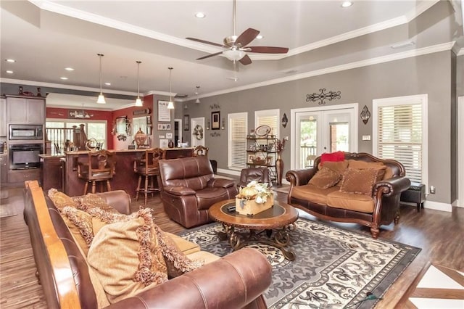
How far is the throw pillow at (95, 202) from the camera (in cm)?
224.4
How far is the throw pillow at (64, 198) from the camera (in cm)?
167.8
